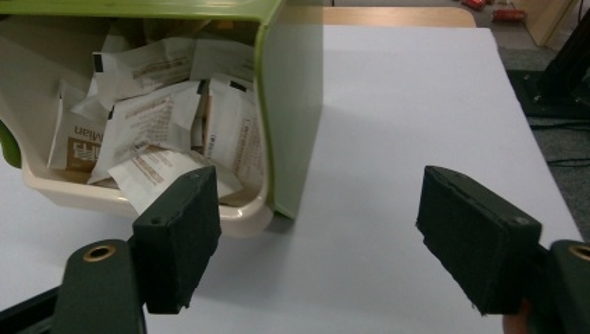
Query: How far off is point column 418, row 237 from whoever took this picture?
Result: approximately 18.2 cm
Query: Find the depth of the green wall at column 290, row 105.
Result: approximately 13.5 cm
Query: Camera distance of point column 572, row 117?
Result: approximately 111.2 cm
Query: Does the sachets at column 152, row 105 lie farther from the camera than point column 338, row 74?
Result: no
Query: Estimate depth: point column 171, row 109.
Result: approximately 14.7 cm
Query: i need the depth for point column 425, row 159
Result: approximately 21.9 cm
